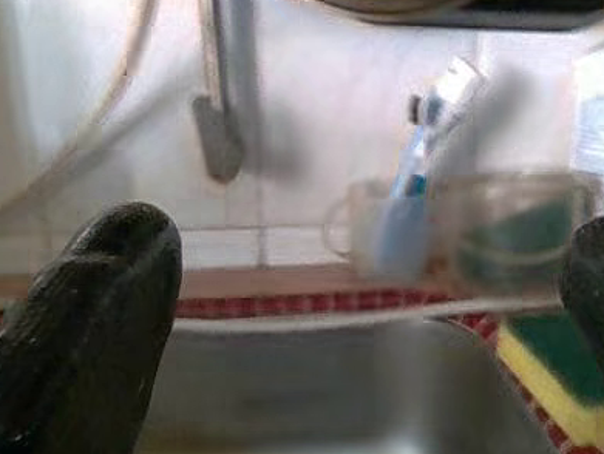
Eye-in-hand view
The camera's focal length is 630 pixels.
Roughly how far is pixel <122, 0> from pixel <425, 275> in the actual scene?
About 32.8 centimetres
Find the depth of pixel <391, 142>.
About 53.5 centimetres
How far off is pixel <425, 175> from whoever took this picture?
About 48.0 centimetres
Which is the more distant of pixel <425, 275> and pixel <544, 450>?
Pixel <425, 275>
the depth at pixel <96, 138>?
About 52.4 centimetres
